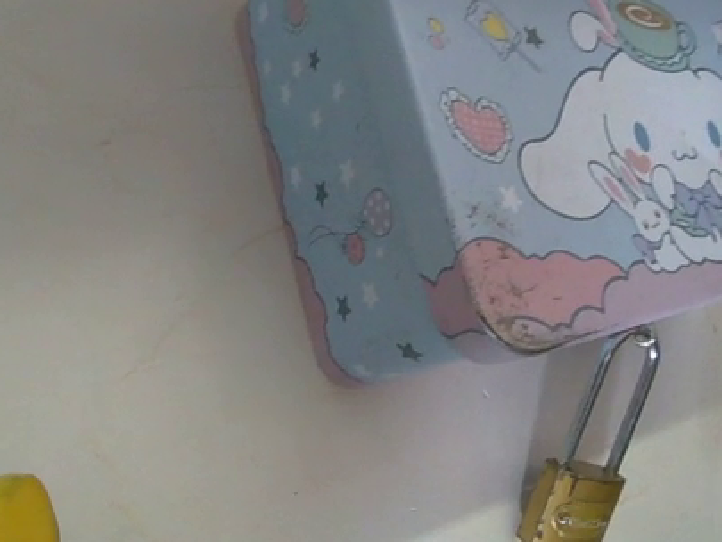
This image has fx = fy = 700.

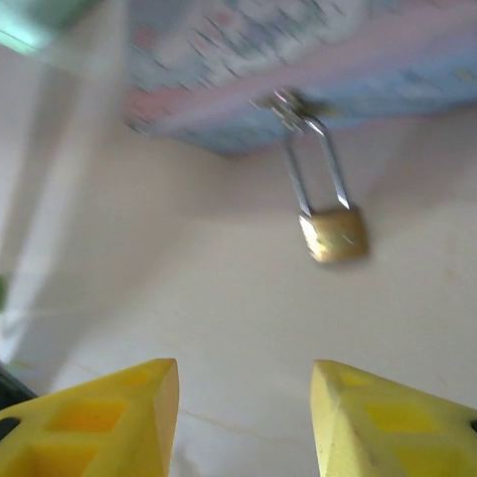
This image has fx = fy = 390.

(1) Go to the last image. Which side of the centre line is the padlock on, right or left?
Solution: Right
